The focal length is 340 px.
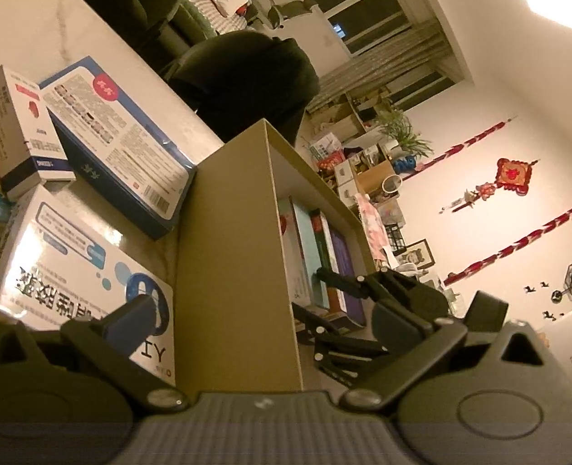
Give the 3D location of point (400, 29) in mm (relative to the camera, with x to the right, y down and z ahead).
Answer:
(1772, -3011, 4193)

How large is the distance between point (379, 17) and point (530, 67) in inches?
99.05

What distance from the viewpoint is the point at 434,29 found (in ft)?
12.972

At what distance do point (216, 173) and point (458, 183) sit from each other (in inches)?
126.77

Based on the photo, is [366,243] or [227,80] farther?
[227,80]

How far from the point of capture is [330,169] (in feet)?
12.861

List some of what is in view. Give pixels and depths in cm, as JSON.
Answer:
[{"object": "wide blue-edged flat box", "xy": [121, 144], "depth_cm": 27.2}, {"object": "white marbled tabletop", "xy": [12, 22], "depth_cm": 20.3}]

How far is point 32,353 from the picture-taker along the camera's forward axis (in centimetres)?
6.3

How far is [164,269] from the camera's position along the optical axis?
0.288 metres

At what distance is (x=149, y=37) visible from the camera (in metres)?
0.763

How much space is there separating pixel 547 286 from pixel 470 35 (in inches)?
117.62

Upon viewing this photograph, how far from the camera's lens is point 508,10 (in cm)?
212.3

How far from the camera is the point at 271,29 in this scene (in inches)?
143.08

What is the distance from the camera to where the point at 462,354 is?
85 millimetres

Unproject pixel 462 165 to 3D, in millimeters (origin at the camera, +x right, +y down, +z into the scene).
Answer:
(1816, -668, 3077)

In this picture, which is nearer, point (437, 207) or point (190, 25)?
point (190, 25)

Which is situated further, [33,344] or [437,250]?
[437,250]

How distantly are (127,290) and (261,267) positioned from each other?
92 millimetres
